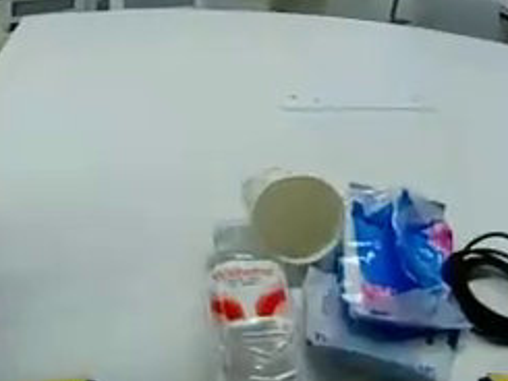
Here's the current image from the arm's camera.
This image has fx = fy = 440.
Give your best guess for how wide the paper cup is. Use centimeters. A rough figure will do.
7
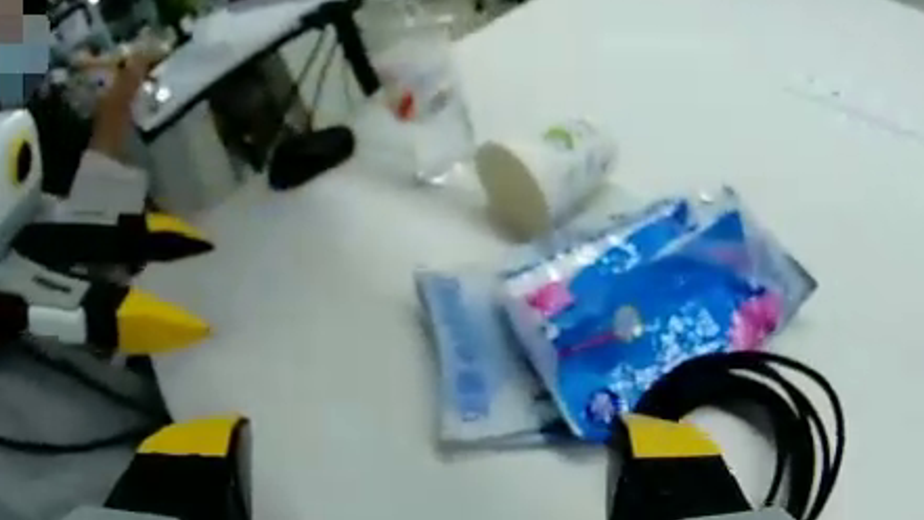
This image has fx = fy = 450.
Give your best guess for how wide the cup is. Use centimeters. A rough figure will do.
5
